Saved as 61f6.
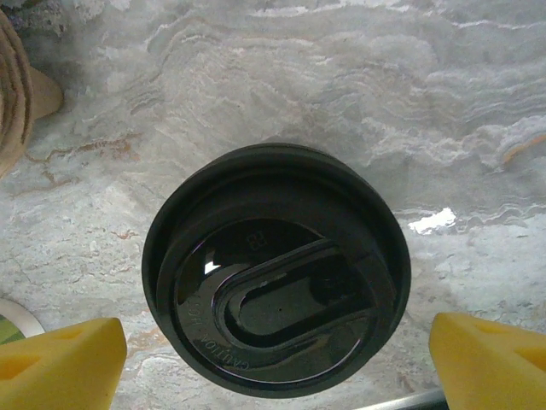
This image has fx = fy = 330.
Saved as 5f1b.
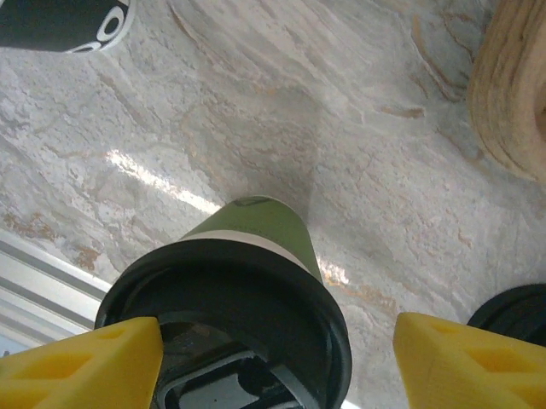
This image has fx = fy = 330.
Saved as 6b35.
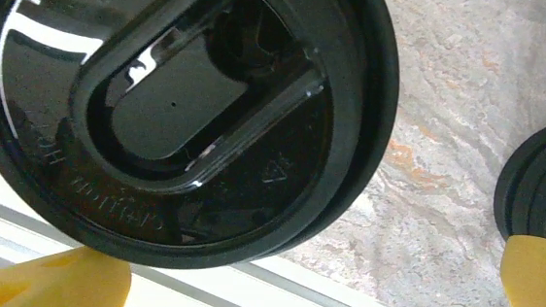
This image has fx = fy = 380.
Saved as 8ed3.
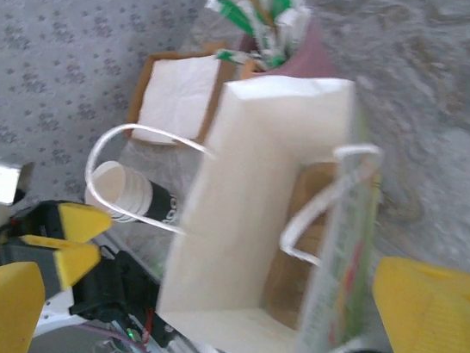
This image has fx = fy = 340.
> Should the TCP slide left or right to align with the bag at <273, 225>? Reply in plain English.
Right, I think.
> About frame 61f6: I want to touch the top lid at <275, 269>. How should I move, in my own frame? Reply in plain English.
Travel 1 mm left, 16 mm up and 8 mm forward.
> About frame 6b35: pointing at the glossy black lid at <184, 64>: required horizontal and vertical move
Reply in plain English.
It needs 26 mm left and 49 mm up.
